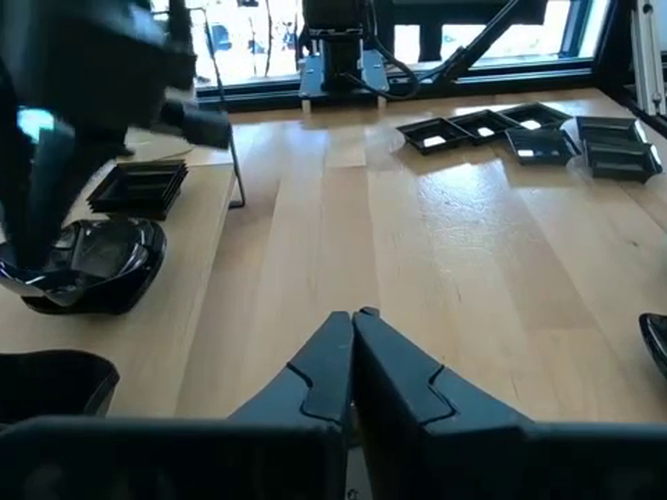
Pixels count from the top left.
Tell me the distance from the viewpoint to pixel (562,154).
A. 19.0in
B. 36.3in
A
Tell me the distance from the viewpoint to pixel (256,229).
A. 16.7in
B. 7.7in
A
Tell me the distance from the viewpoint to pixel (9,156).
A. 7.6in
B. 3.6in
A
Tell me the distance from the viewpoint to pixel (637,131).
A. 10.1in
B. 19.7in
B
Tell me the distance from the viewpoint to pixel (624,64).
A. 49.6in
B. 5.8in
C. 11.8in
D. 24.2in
D
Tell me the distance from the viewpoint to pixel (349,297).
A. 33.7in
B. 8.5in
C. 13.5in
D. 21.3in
C
